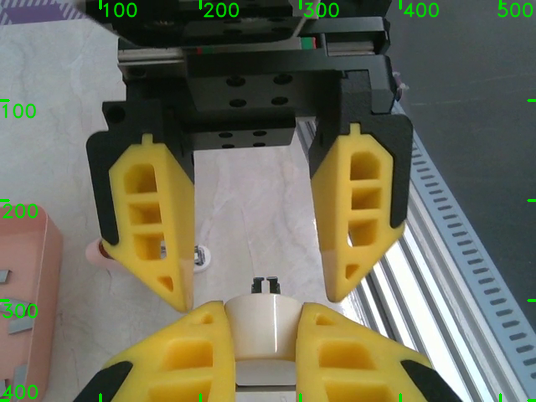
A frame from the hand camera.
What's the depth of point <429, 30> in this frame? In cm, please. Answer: 54.2
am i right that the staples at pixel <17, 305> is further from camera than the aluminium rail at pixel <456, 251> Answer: no
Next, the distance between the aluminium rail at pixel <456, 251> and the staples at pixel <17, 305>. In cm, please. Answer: 44.3
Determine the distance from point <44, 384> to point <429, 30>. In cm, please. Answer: 69.1
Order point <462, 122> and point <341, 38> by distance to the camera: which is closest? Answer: point <341, 38>
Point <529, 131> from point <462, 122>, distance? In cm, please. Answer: 8.5
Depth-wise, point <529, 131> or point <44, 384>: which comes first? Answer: point <44, 384>
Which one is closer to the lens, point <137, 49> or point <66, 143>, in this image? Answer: point <137, 49>
